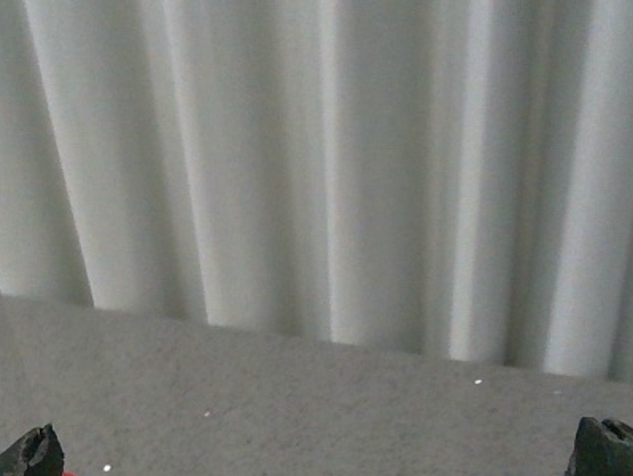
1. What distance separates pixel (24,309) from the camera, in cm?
74 cm.
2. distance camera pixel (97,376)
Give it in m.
0.60 m.
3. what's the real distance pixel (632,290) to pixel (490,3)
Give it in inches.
10 in.
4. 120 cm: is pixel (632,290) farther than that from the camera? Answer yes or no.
No.
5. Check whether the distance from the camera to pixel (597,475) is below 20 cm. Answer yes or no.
Yes.
